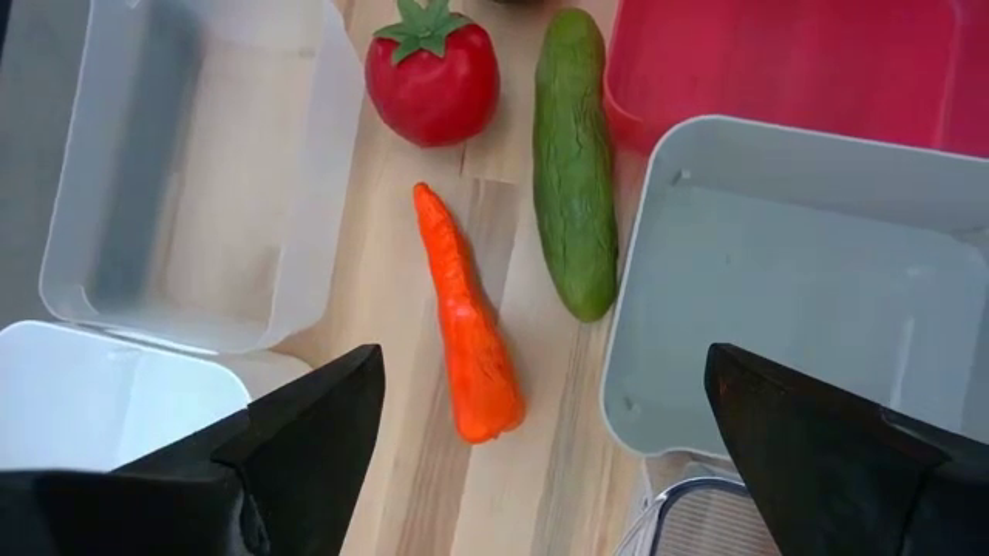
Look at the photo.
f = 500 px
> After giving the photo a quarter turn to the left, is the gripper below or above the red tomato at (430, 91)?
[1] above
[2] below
1
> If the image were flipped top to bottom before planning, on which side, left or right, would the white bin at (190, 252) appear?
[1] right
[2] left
2
